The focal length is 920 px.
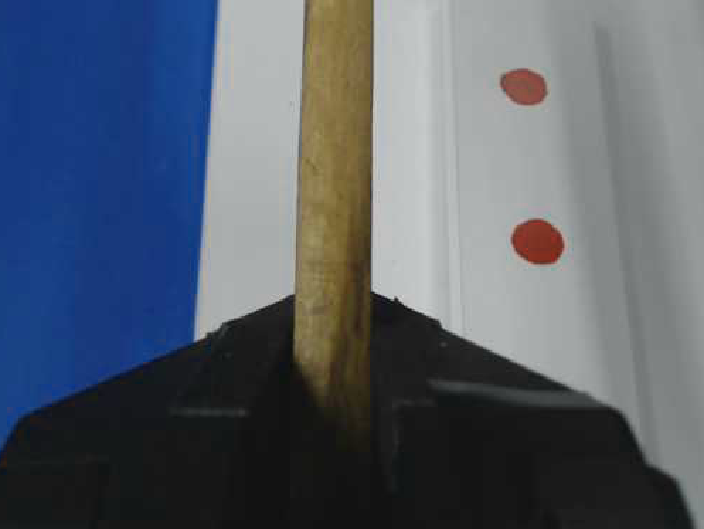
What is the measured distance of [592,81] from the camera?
34.1 centimetres

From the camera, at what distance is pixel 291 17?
0.353 m

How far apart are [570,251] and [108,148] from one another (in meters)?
0.164

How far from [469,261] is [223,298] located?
0.082m

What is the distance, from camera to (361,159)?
133 mm

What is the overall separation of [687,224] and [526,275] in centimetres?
7.4

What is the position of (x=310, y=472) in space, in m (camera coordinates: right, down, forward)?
(-0.006, 0.028, 0.124)

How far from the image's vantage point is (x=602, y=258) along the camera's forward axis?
0.308 metres

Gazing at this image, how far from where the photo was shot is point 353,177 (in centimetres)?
13.1

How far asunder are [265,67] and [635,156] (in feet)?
0.464

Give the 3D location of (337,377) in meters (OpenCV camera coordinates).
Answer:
(-0.002, 0.015, 0.125)

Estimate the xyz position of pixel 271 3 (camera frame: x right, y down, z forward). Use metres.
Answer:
(-0.031, -0.101, 0.355)

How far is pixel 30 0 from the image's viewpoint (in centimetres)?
34.6

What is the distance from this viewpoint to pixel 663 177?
13.41 inches

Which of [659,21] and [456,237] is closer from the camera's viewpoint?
[456,237]

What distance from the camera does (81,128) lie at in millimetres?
326

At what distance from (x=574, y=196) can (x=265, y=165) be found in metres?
0.108

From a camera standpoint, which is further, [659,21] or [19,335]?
[659,21]

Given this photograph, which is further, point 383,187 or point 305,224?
point 383,187

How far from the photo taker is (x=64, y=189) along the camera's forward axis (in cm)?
31.5

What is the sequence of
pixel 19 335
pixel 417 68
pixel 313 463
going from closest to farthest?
pixel 313 463 < pixel 19 335 < pixel 417 68

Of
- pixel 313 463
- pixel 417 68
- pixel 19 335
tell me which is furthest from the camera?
pixel 417 68

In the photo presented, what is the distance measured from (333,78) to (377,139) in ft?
0.664
